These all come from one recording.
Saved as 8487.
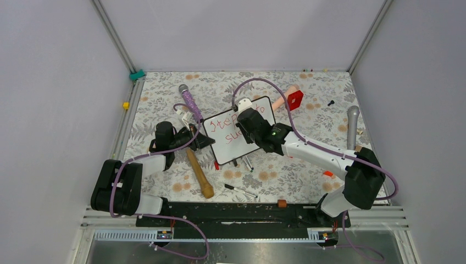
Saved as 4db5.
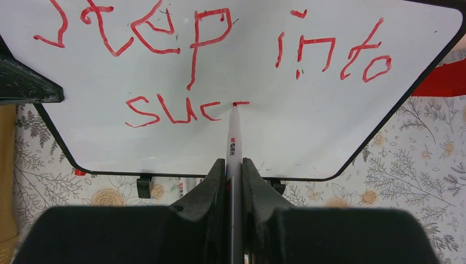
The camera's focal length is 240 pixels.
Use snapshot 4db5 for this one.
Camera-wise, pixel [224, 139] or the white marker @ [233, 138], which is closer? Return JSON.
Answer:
{"answer": "white marker @ [233, 138]"}
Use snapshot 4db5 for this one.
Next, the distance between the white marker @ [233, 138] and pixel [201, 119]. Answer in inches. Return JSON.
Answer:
{"answer_in": 2.2}
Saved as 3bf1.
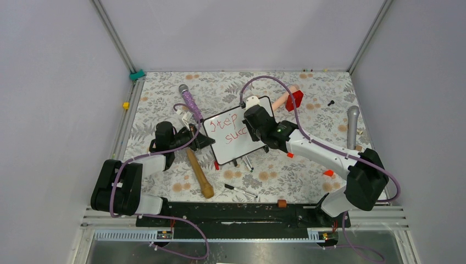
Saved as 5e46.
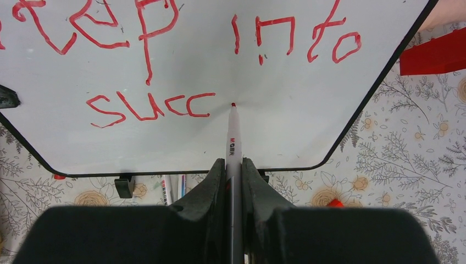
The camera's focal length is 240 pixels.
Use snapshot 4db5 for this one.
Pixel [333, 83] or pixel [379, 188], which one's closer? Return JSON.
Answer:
{"answer": "pixel [333, 83]"}
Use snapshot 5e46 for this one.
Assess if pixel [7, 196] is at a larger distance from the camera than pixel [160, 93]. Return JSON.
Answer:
{"answer": true}
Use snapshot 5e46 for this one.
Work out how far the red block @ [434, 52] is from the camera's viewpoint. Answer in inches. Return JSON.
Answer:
{"answer_in": 10.6}
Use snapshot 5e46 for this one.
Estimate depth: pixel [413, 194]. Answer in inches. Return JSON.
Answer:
{"answer_in": 12.8}
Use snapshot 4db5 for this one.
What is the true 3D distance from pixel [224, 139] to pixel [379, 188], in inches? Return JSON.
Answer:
{"answer_in": 9.5}
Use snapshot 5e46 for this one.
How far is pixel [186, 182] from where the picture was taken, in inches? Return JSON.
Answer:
{"answer_in": 11.3}
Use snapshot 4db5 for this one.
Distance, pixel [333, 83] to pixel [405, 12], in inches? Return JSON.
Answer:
{"answer_in": 2.4}
